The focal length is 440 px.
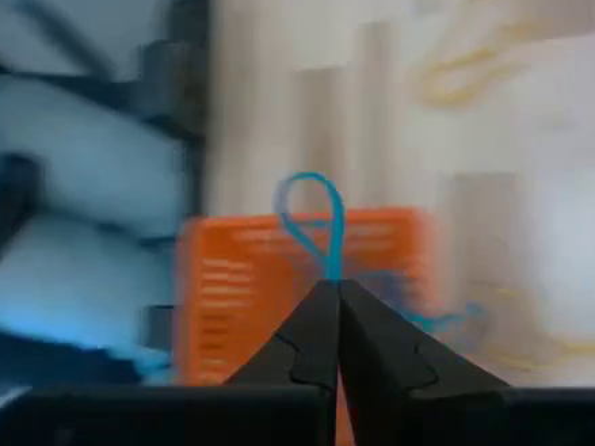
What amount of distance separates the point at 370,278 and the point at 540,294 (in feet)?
0.28

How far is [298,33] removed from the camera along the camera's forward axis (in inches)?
11.06

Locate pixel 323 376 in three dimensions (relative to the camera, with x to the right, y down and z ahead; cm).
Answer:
(0.4, 2.1, 6.1)

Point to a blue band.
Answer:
(317, 217)

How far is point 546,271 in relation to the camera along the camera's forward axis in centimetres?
22.2

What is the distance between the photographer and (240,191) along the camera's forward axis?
0.27 metres

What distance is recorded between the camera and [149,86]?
23.8cm

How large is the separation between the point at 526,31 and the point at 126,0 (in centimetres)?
27.3

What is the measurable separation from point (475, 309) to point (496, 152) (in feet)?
0.28

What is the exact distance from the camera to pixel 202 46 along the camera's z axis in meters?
0.28

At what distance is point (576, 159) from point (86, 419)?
0.26 meters

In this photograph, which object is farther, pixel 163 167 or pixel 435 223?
pixel 163 167

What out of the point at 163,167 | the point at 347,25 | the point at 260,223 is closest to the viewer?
the point at 260,223

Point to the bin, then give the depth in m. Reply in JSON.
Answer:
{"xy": [300, 267], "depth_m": 0.248}

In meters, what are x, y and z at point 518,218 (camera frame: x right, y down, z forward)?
(0.115, -0.002, 0.230)

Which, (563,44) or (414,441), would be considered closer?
(414,441)

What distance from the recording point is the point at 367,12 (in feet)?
0.89

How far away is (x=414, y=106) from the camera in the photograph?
10.00 inches

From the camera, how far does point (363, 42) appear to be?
0.27 meters
